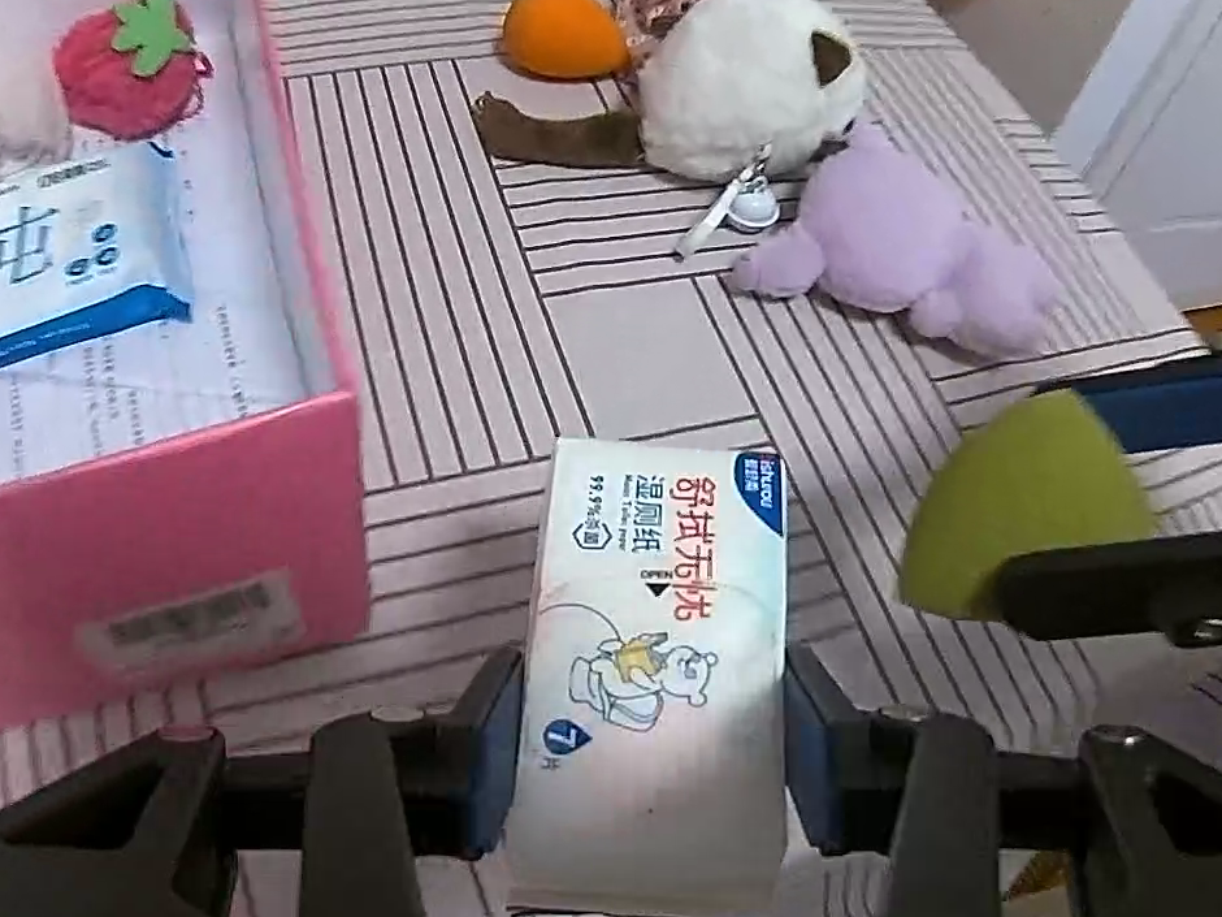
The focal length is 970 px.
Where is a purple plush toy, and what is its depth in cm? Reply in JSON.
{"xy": [883, 232], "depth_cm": 32.4}
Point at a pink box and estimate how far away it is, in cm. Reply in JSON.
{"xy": [9, 602], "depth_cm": 15.6}
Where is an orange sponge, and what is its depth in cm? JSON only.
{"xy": [558, 33], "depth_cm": 36.2}
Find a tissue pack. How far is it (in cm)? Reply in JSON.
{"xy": [38, 262], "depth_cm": 26.0}
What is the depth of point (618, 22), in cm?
37.6
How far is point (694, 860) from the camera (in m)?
0.139
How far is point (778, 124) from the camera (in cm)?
32.6
